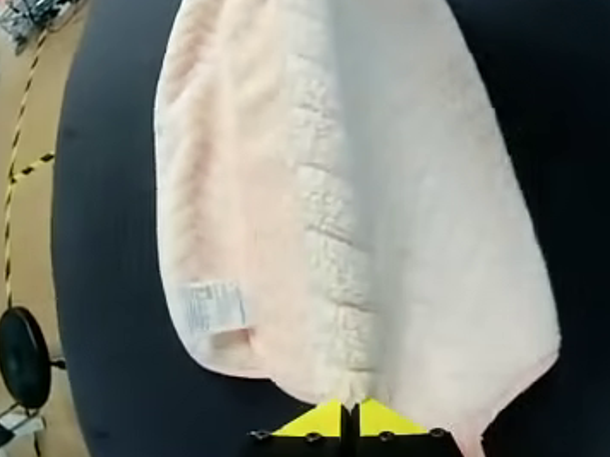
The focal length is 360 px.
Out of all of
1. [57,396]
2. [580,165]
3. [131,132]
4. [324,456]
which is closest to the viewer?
[324,456]

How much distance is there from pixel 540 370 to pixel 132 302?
10.55 inches

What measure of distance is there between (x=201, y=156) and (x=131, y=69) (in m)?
0.139

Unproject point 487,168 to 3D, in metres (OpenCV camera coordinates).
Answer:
(0.096, -0.034, 0.175)

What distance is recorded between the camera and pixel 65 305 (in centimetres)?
25.7

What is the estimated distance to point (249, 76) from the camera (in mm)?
232

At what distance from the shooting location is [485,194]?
173 millimetres

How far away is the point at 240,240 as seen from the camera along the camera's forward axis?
223mm

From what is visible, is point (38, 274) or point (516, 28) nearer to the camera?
point (516, 28)

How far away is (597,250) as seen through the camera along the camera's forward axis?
0.576 feet

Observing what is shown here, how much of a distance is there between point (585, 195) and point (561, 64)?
0.104m

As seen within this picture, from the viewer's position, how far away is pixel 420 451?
70mm

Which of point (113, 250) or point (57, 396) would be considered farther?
point (57, 396)

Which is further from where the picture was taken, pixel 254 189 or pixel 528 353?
pixel 254 189

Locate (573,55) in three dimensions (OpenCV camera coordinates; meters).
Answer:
(0.197, -0.139, 0.197)

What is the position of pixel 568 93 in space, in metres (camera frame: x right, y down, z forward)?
(0.181, -0.102, 0.195)

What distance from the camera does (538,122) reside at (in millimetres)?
197

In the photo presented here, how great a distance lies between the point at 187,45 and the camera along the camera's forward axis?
0.815 ft

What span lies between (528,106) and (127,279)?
0.306 m

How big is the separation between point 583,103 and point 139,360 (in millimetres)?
369

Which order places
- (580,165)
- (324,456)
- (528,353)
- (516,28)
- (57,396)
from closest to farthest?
1. (324,456)
2. (528,353)
3. (580,165)
4. (516,28)
5. (57,396)

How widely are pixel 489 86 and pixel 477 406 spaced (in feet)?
0.649

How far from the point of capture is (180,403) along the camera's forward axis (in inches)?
8.68
